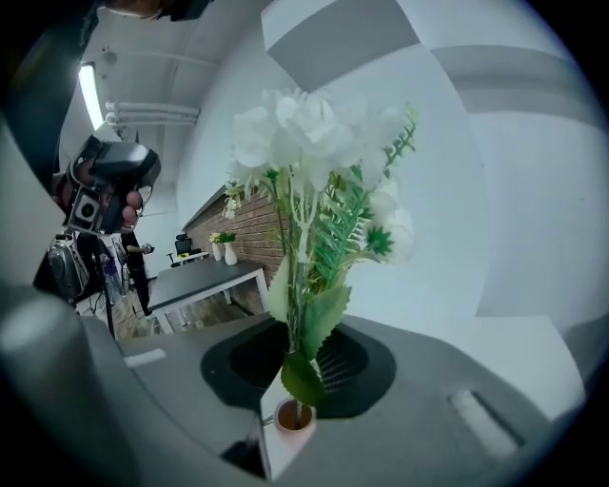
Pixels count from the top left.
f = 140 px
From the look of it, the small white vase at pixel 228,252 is 1.14 m from the camera.
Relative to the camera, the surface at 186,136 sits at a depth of 1.88 m.
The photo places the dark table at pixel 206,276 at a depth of 0.97 m.
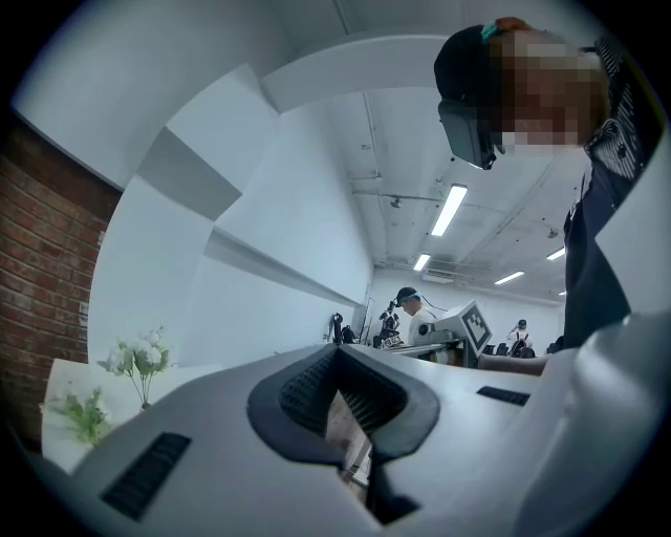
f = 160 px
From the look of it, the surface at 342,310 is 3.31 m from the camera.
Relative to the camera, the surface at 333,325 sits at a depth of 2.89 m.
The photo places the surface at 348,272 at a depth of 2.83 m.
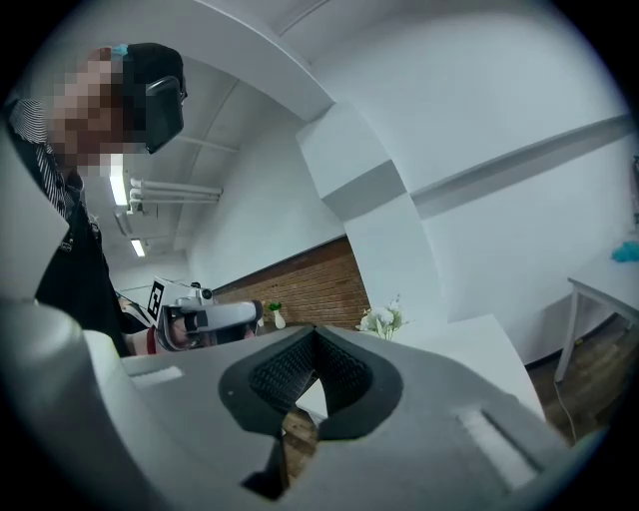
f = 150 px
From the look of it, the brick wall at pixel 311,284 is 1.38 m from the camera.
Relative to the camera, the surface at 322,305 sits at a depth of 1.33 m.
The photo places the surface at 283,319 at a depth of 1.50 m.
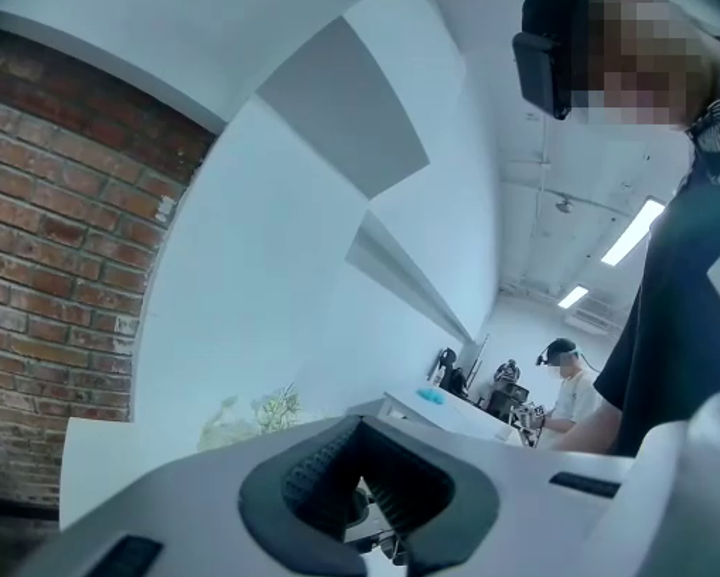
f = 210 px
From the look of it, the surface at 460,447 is 0.07 m from the camera.
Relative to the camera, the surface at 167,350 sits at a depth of 0.32 m.
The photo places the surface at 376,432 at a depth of 0.08 m.
